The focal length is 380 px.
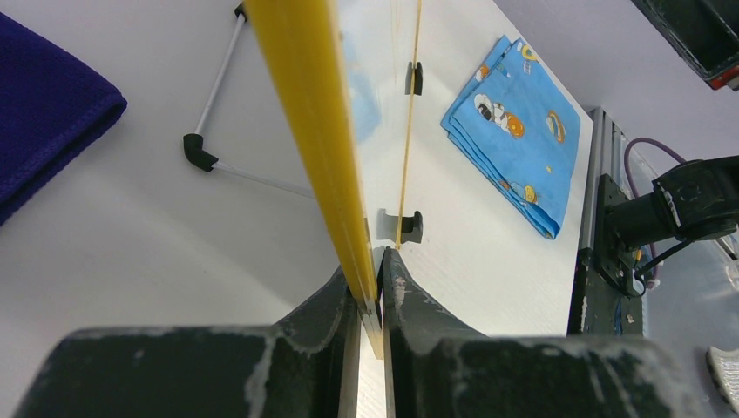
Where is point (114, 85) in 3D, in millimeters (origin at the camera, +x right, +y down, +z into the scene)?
(-154, -74, 220)

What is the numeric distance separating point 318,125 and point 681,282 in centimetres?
76.3

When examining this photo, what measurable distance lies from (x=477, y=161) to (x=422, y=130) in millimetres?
72

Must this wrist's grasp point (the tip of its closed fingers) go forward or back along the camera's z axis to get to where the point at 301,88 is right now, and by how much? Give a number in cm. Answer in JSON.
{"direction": "back", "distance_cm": 10.1}

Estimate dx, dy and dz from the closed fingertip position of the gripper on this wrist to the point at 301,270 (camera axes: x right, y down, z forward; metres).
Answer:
(-0.046, 0.020, 0.094)

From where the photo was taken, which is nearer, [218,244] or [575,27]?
[218,244]

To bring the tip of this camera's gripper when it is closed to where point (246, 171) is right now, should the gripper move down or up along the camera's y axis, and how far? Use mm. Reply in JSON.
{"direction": "up", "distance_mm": 44}

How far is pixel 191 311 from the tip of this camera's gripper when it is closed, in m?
0.11

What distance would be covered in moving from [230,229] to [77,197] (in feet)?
0.25

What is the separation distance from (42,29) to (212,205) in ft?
0.44

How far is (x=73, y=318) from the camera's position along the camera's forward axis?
0.17 m

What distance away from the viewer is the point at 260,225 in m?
0.24

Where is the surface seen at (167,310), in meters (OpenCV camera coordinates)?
(-0.107, 0.052, 0.193)

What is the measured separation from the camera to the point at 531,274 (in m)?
0.38

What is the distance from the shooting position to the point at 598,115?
676 mm

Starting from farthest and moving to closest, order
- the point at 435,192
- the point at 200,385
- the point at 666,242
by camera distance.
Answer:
the point at 666,242 → the point at 435,192 → the point at 200,385

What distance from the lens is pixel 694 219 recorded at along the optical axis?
0.42 meters

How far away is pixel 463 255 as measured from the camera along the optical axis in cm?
33.5

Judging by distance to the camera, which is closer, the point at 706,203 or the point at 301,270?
the point at 301,270

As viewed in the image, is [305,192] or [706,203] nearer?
[305,192]

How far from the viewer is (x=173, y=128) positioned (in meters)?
0.23

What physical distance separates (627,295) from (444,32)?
40.2cm

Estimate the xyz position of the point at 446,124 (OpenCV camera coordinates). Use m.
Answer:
(0.074, -0.088, 0.390)

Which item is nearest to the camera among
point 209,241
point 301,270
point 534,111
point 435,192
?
point 209,241

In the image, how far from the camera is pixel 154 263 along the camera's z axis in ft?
0.65

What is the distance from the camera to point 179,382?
3.1 cm

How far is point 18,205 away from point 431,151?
297 mm
